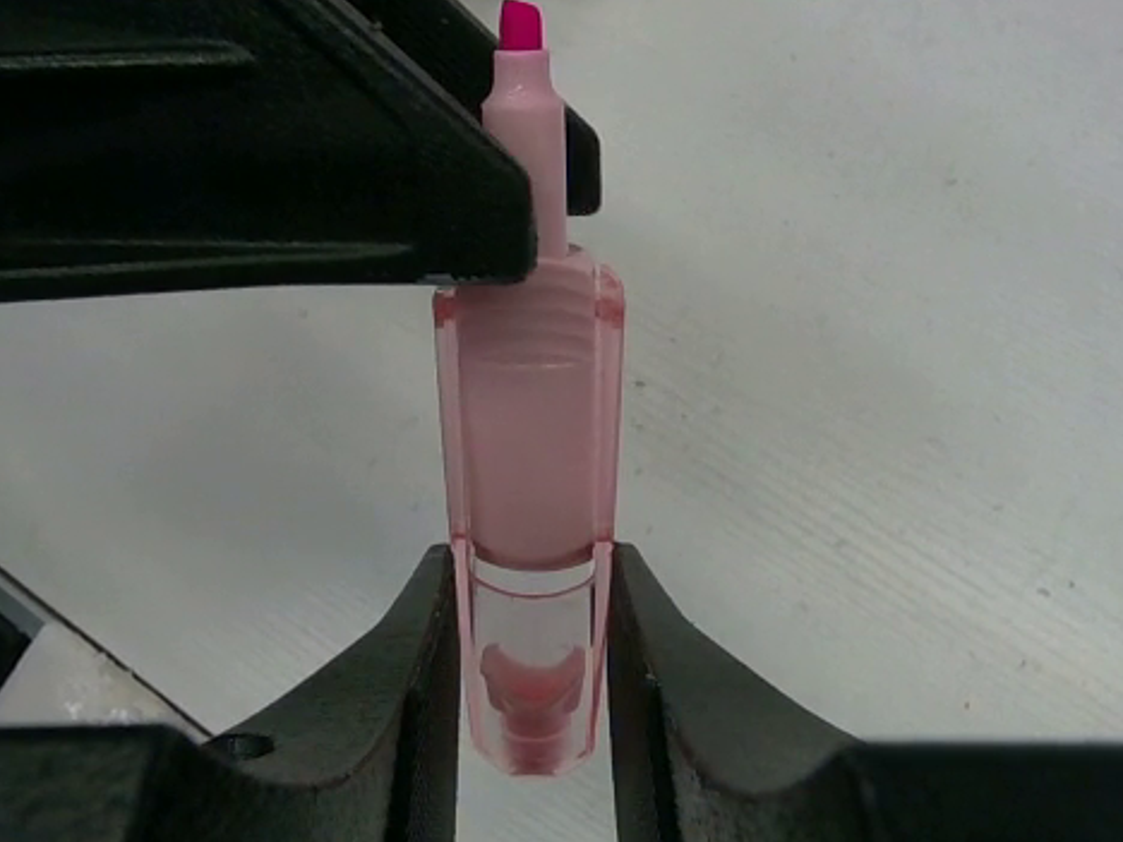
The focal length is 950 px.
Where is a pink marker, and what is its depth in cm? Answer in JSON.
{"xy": [531, 353], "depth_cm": 12.9}
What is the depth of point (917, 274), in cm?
33.2
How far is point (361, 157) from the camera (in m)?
0.099
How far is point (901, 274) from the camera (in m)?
0.333
